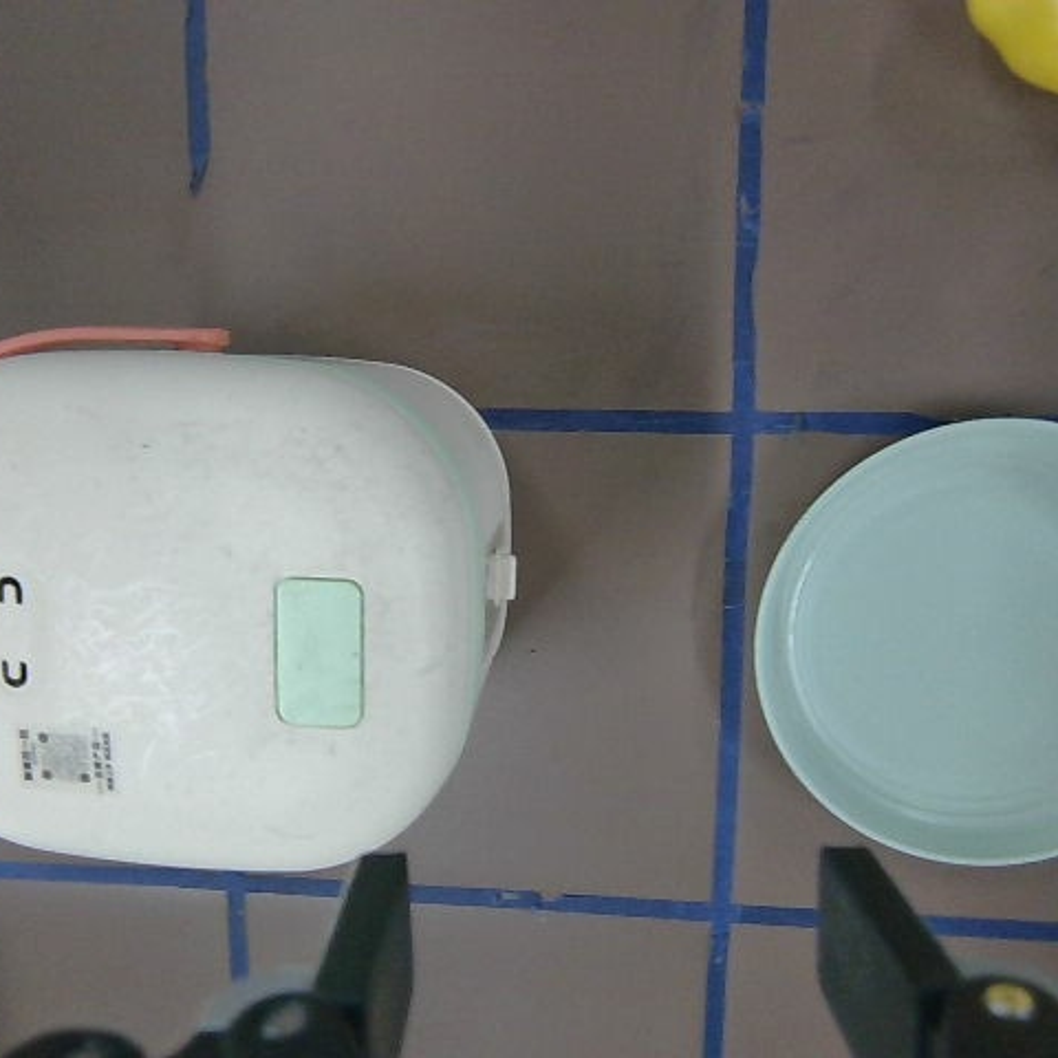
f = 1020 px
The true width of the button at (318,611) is 2.5 cm.
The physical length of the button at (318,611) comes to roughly 4.4 cm.
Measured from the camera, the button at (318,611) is 29.4 cm away.
